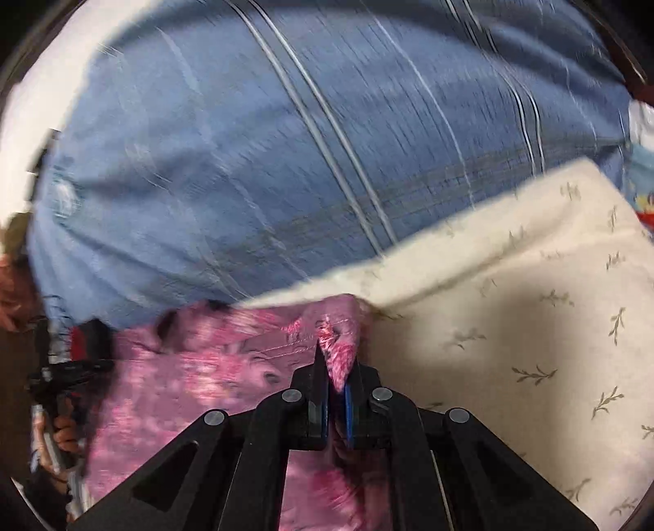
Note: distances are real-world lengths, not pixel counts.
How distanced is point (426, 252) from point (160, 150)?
238 mm

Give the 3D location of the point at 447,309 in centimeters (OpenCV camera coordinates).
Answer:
(7.6, 2.1, 15.2)

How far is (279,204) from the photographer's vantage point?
183 mm

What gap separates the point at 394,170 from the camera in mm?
159

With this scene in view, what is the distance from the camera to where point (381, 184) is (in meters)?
0.166

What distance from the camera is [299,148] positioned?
159mm

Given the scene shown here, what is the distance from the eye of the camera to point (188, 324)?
24.4cm

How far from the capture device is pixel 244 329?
22.7 centimetres

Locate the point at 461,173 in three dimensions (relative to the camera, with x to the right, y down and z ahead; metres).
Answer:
(0.093, -0.074, 0.152)

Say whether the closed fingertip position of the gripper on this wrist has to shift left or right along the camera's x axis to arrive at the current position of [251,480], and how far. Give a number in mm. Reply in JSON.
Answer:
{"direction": "left", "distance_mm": 21}

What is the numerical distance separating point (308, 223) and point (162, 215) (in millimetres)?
149

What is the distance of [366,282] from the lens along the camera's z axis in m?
0.186

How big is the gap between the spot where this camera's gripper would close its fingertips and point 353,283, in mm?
72

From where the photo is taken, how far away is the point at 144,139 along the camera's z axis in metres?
0.160

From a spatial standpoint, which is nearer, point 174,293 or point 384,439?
point 384,439

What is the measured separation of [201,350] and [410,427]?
22.9 cm

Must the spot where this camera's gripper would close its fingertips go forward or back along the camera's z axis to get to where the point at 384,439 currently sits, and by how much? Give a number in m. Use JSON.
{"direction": "back", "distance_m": 0.060}

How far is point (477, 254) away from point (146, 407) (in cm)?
33.2

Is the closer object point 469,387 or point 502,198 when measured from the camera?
point 469,387

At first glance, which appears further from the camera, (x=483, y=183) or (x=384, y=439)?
(x=483, y=183)

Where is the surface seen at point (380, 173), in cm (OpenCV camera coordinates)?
(3.4, -7.1, 16.2)

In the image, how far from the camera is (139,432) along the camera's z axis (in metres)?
0.164

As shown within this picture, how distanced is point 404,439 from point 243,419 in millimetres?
53

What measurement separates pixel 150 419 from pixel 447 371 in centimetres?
26.6

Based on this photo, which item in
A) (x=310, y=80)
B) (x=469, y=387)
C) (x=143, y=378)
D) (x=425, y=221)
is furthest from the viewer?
(x=143, y=378)

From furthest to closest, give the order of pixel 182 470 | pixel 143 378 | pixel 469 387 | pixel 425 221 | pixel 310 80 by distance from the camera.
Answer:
pixel 143 378, pixel 425 221, pixel 310 80, pixel 469 387, pixel 182 470

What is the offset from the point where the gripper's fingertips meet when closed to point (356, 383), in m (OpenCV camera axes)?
(0.010, 0.006, -0.034)
